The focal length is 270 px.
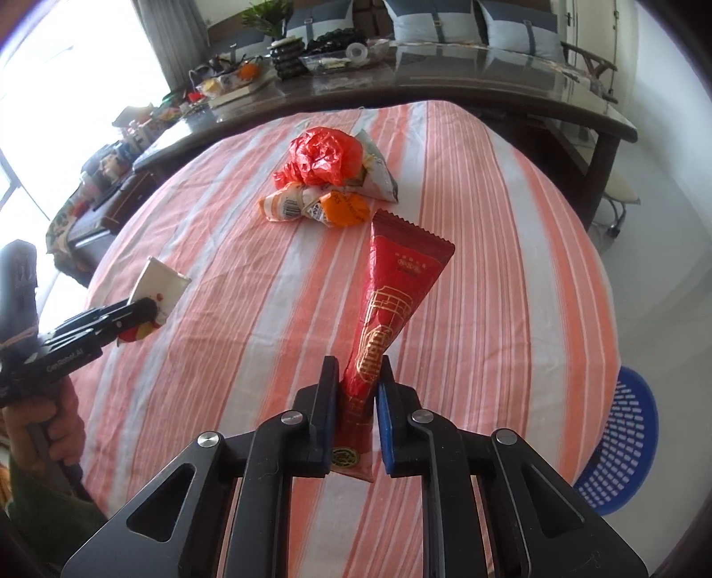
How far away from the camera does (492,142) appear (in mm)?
269

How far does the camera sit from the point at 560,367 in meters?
0.132

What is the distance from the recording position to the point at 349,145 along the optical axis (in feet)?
0.593

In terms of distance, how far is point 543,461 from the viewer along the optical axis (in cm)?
5.1

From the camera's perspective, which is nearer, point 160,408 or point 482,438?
point 482,438

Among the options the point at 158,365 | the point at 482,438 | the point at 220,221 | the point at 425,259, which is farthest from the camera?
the point at 220,221

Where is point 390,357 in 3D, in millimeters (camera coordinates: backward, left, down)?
(-167, -23, 39)

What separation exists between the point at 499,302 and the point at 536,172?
0.604 feet

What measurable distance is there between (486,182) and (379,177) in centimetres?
10.7

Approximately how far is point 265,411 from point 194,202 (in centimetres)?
31.8

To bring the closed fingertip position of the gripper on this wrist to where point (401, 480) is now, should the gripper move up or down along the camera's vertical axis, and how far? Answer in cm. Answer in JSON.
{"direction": "down", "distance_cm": 6.7}

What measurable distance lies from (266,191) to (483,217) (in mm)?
235

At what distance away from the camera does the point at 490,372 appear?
0.146 metres

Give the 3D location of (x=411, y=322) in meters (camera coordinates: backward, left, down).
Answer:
(-0.178, -0.039, 0.018)

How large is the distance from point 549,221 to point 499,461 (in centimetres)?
21.9

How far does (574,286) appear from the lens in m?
0.155

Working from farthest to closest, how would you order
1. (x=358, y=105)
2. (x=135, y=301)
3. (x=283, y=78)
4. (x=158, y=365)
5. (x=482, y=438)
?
(x=283, y=78)
(x=358, y=105)
(x=158, y=365)
(x=135, y=301)
(x=482, y=438)

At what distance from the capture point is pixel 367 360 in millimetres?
95

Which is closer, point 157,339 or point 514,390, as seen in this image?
point 514,390

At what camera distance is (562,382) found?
0.127m

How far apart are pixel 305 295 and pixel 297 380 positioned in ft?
0.215

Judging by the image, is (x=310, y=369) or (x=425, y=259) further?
(x=310, y=369)

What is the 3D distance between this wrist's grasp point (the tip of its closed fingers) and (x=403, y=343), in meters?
0.052

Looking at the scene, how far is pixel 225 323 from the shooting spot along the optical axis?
20.6 cm

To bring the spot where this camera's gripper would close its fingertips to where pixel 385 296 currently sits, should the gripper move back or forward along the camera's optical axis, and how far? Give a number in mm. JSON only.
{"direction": "back", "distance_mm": 25}

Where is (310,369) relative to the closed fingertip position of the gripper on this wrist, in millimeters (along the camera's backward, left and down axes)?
(-44, 29, 13)

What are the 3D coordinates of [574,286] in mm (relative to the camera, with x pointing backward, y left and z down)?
(-156, -165, -6)
